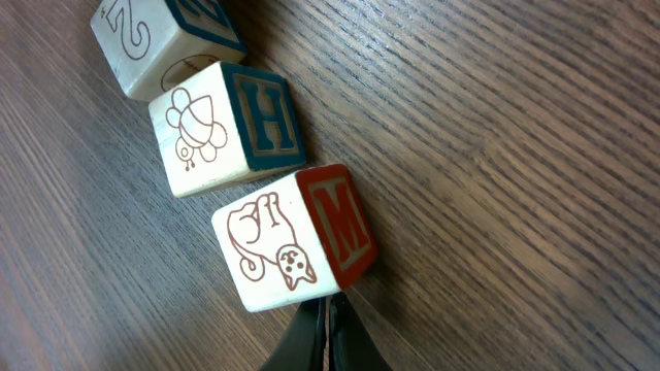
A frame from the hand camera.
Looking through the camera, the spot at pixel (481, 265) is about 3.5 in away.
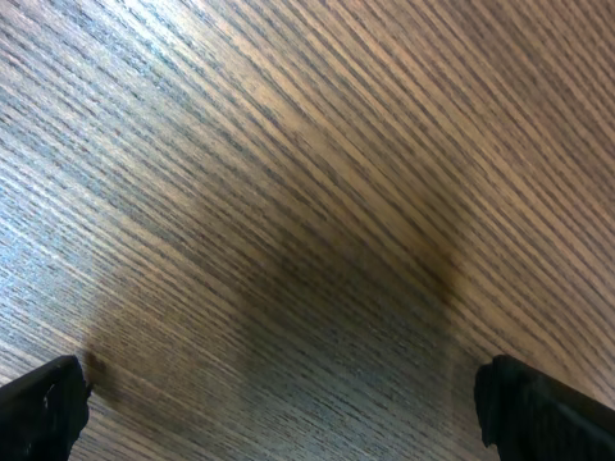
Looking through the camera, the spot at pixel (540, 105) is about 4.0 in away.
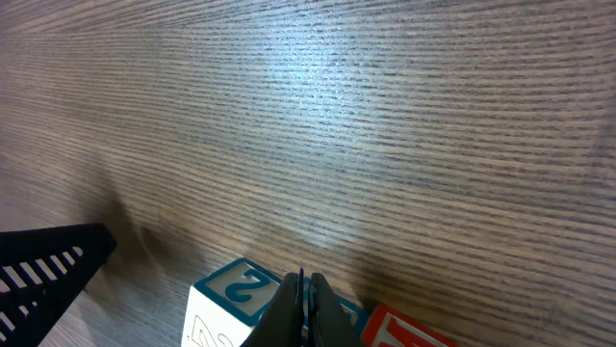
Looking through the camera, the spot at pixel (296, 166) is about 4.7 in away.
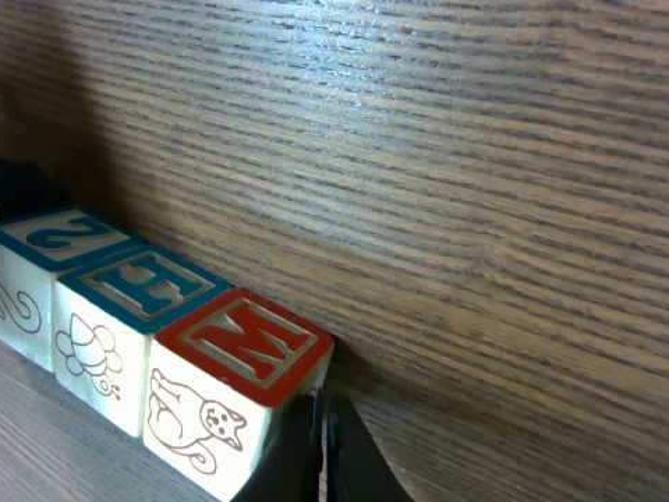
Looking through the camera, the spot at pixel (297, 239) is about 4.1 in away.
